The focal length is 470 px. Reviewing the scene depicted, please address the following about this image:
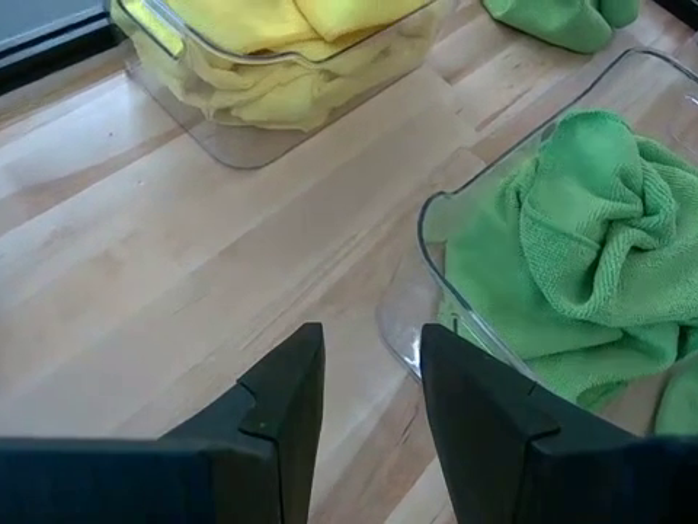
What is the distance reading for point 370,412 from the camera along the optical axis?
0.269m

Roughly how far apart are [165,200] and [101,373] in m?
0.114

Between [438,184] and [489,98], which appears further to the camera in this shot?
[489,98]

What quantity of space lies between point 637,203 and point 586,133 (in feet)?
0.168

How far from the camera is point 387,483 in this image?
0.255 m

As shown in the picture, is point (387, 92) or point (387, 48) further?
point (387, 92)

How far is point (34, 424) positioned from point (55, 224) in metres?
0.116

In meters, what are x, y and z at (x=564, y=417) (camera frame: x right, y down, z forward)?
(0.029, 0.021, 0.064)

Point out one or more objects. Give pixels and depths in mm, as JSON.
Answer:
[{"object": "green towel", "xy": [608, 232], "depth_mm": 277}]

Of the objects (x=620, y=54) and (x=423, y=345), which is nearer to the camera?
(x=423, y=345)

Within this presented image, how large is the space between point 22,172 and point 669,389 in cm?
44.0

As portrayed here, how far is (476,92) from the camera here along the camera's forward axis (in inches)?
16.29

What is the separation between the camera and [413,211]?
1.119 ft

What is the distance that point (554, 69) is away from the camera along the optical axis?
17.87 inches

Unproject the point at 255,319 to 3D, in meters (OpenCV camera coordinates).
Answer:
(-0.056, 0.034, 0.279)

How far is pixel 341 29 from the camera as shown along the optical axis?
280mm

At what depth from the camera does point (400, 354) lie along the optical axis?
290 mm

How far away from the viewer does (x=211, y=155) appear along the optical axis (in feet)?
1.060
